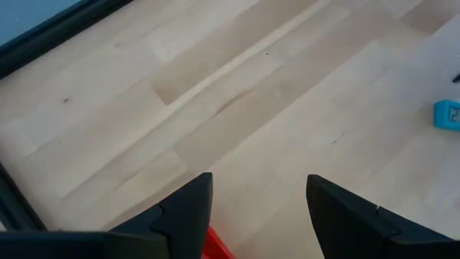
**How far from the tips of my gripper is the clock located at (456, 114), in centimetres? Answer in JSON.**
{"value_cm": 37.1}

